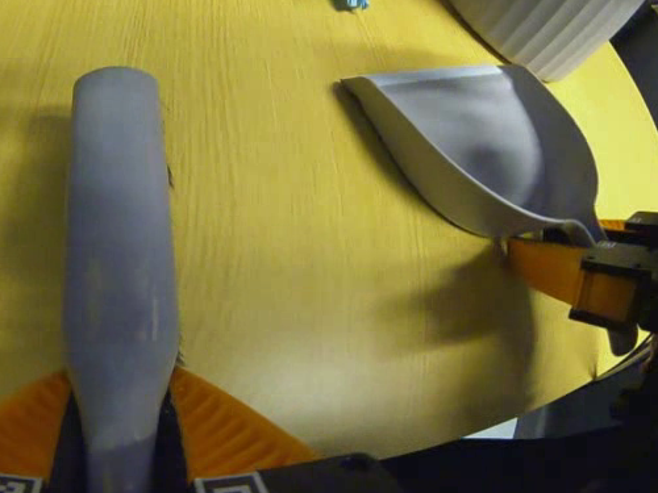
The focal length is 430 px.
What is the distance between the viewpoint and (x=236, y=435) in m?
0.107

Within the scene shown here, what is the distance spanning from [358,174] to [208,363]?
0.155 metres

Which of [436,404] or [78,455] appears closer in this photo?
[78,455]

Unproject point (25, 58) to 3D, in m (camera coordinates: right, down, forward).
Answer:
(-0.188, -0.142, 0.195)

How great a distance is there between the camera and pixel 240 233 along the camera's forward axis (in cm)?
22.0

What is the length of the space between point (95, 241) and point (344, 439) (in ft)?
0.591

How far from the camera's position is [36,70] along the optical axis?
19.7cm

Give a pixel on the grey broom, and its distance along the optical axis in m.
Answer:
[117,226], 0.116 m

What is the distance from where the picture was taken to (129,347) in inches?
4.21

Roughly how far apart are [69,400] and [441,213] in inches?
9.41

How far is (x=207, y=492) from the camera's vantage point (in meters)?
0.076

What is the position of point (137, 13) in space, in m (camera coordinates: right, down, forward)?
(-0.124, -0.194, 0.239)

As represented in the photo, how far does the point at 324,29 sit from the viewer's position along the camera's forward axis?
0.304 metres

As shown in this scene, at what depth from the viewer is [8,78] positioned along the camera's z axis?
7.35 inches

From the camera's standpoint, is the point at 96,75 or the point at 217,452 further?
the point at 96,75

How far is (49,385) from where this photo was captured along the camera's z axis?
0.108 metres

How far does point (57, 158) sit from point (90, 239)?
0.397ft

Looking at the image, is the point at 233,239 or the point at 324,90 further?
the point at 324,90

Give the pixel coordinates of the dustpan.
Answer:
[486,141]
